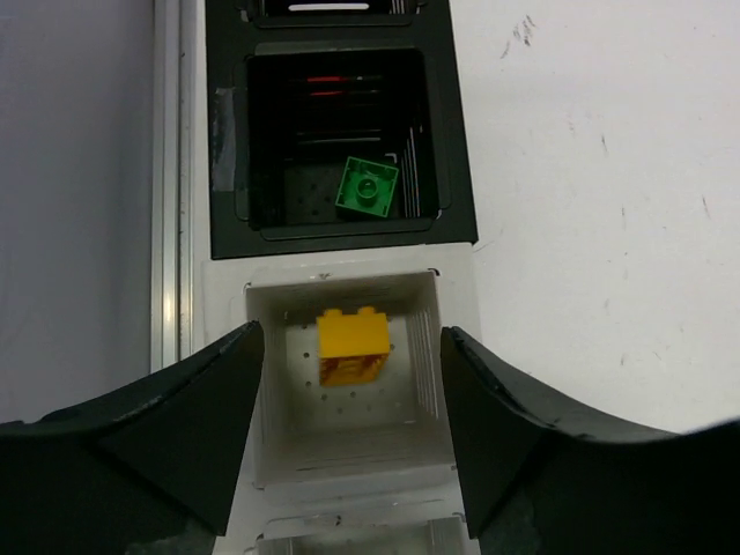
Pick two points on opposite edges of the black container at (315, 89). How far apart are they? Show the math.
Actual span ≈ 10.3 cm
Edge pixels: (211, 129), (461, 120)
Span in the image = √((461 - 211)² + (129 - 120)²) = 250 px
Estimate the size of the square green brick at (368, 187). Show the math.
Actual span ≈ 3.2 cm
Edge pixels: (341, 181), (392, 193)
Span in the image = √((392 - 341)² + (193 - 181)²) = 52 px
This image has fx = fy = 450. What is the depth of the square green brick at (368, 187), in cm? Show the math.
Distance from the camera = focal length · actual span / span in the image = 450 · 3.2 / 52 = 27.7 cm
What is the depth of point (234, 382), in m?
0.120
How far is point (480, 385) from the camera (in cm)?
10.0
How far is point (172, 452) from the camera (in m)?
0.084
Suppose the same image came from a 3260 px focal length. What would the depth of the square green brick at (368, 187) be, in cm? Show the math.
Distance from the camera = focal length · actual span / span in the image = 3260 · 3.2 / 52 = 200.6 cm
